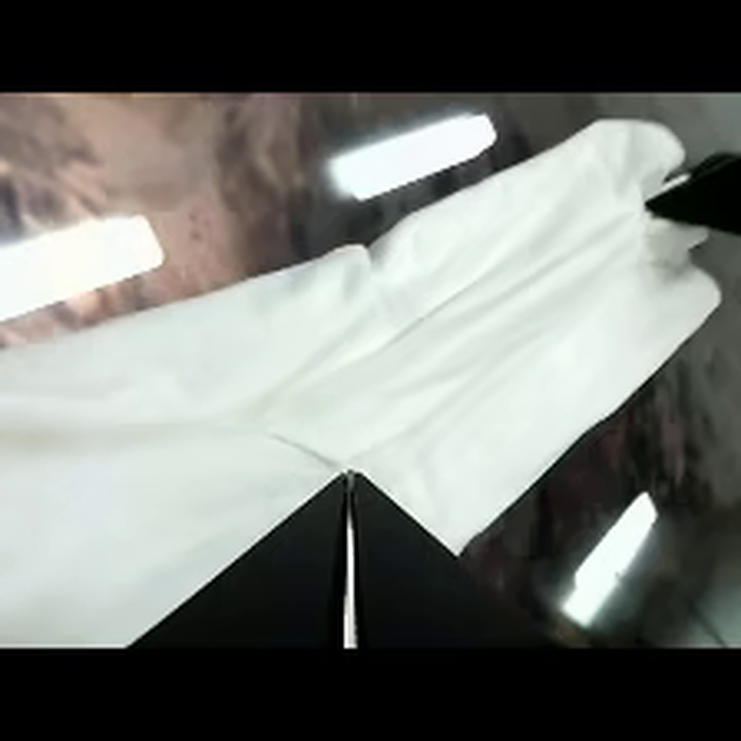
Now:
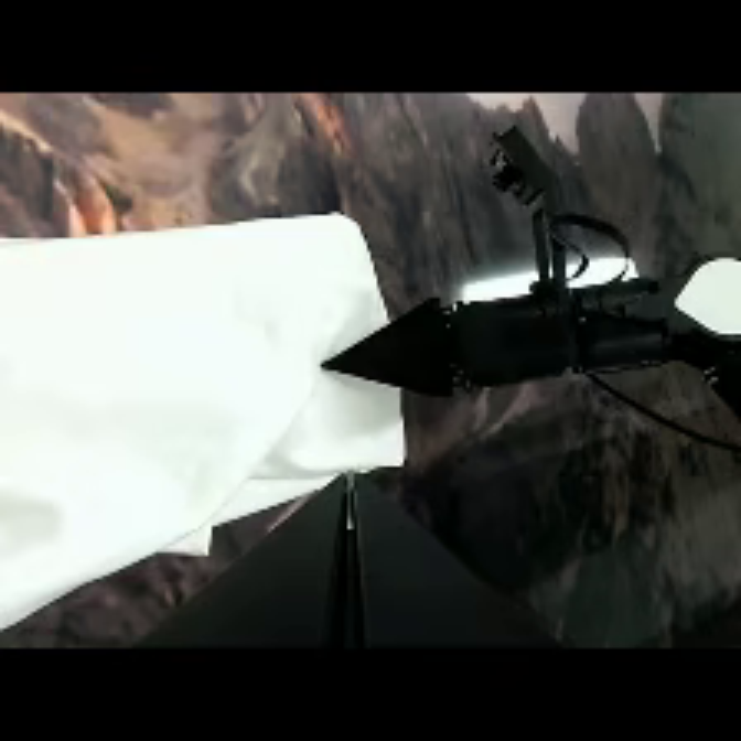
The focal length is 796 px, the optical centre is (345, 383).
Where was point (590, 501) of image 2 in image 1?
[654, 455]
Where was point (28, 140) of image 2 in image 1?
out of view
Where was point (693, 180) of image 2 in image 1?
out of view
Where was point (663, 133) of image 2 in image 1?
out of view
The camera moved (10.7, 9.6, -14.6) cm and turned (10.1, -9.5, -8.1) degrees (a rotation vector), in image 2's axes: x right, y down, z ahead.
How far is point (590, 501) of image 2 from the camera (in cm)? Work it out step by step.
Match in image 1: (654, 455)
Lens distortion: small
Without the rotation = (654, 455) rotated by (-10.1, 9.5, 8.1) degrees = (808, 672)
Disparity in x = 808 - 590 = 218 px
Pixels from centre = 808 - 345 = 463 px
Depth = (focal length * move right - pixels from centre * move ahead) / disparity = (796 * 10.7 - 463 * (-14.6)) / 218 = (8517.2 - (-6759.8)) / 218 = 15277 / 218 = 70.1 cm
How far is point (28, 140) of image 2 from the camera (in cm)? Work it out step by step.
Match in image 1: out of view, so can't triangulate
Estimated depth ≈ 47.3 cm
